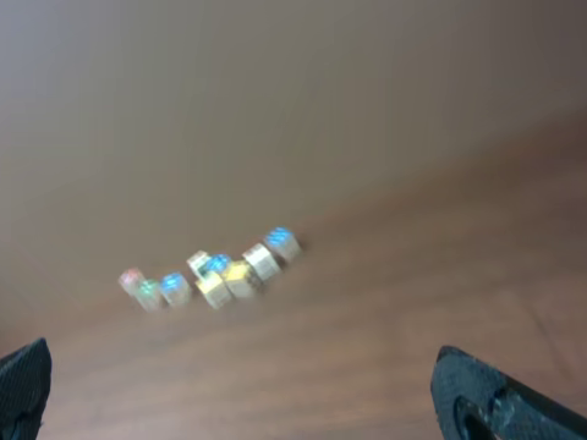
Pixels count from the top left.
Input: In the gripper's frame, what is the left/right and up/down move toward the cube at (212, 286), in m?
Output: left by 0.042 and down by 0.227
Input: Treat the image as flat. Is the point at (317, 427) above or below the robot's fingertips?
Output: below
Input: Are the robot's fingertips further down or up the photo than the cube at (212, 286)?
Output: down
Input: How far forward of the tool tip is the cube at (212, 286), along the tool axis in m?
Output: 0.367
